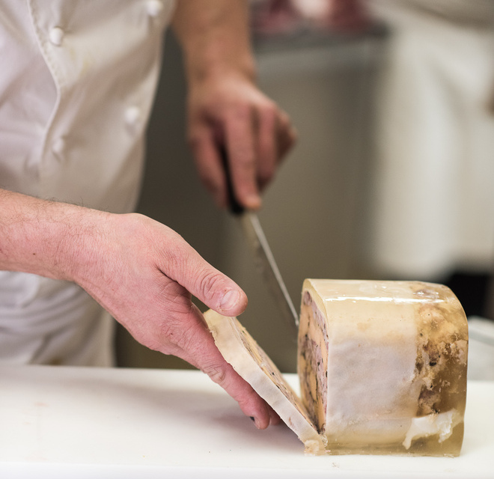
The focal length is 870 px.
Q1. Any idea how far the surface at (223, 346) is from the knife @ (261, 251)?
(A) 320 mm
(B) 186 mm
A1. (B) 186 mm

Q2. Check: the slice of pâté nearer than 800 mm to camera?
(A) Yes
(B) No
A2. (A) Yes

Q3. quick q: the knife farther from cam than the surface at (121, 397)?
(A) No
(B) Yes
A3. (B) Yes

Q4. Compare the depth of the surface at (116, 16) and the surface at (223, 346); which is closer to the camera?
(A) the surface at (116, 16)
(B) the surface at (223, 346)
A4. (B) the surface at (223, 346)

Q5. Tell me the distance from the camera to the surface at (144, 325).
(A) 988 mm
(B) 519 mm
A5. (B) 519 mm

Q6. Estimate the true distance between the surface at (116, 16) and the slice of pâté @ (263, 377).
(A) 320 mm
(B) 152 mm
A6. (A) 320 mm

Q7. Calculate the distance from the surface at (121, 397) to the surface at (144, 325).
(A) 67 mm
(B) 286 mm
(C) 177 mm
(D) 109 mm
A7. (A) 67 mm

